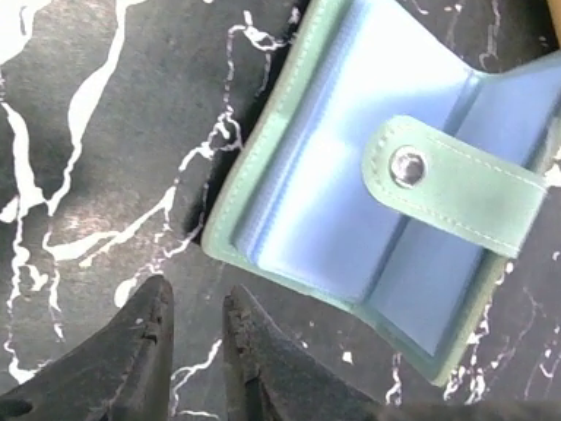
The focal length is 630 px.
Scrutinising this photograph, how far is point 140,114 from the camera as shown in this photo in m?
0.181

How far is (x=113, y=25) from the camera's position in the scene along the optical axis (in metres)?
0.169

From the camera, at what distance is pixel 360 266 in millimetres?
222

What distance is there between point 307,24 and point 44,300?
11.6 cm

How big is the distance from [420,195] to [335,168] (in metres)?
0.056

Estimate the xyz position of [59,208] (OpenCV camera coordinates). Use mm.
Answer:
(-63, -1, 174)

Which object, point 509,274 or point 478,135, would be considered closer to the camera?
point 478,135

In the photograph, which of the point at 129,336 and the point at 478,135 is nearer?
the point at 129,336

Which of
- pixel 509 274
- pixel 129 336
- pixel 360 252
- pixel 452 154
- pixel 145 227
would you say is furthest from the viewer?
pixel 509 274

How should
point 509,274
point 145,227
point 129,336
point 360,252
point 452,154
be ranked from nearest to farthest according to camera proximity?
1. point 129,336
2. point 452,154
3. point 145,227
4. point 360,252
5. point 509,274

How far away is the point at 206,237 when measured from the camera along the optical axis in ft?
0.659

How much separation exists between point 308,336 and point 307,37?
0.369 ft

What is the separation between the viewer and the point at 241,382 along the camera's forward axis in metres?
0.095

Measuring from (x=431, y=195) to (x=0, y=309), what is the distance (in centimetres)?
12.0

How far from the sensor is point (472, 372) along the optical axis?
316 millimetres

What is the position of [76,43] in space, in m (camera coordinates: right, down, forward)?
(-0.055, -0.045, 0.165)

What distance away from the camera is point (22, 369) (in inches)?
7.06

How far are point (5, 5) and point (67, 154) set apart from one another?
0.138 ft

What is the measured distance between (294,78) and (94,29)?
0.063m

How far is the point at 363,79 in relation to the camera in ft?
0.678

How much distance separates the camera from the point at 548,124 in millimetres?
168

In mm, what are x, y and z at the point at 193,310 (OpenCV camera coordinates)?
(-30, 34, 210)
